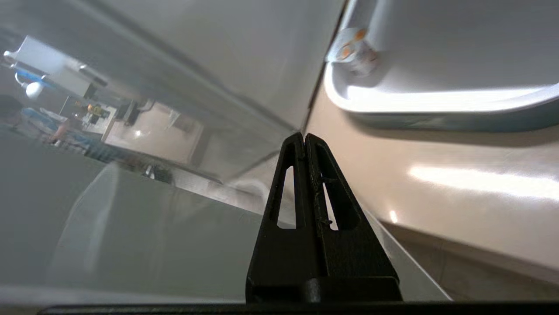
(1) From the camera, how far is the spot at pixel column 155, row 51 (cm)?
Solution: 37
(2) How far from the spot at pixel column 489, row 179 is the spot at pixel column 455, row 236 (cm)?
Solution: 7
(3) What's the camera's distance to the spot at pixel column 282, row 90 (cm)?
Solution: 50
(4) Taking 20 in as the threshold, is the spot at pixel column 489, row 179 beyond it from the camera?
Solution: no
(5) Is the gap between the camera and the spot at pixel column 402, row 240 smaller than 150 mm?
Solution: no
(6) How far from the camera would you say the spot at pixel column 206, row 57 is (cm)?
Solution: 40
